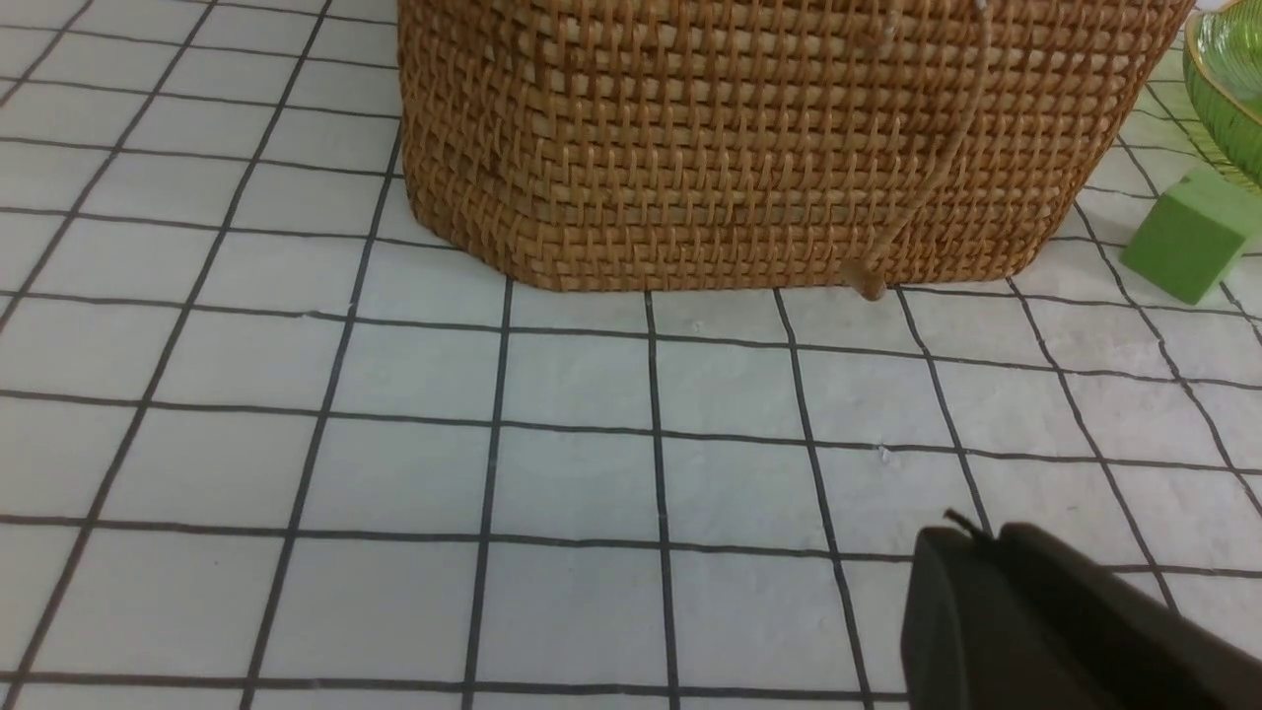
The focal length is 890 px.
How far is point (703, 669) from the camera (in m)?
0.222
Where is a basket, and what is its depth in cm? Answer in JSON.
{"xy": [750, 138], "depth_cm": 27.8}
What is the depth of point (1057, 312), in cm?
34.3
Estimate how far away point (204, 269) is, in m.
0.296
